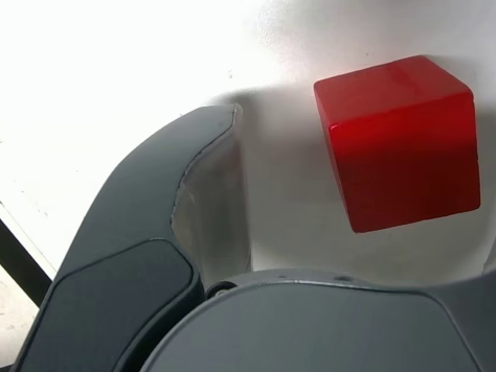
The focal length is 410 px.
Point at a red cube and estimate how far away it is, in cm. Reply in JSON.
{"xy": [400, 117], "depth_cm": 11.2}
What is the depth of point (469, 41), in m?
0.14
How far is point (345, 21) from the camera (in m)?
0.14
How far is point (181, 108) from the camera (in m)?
0.16
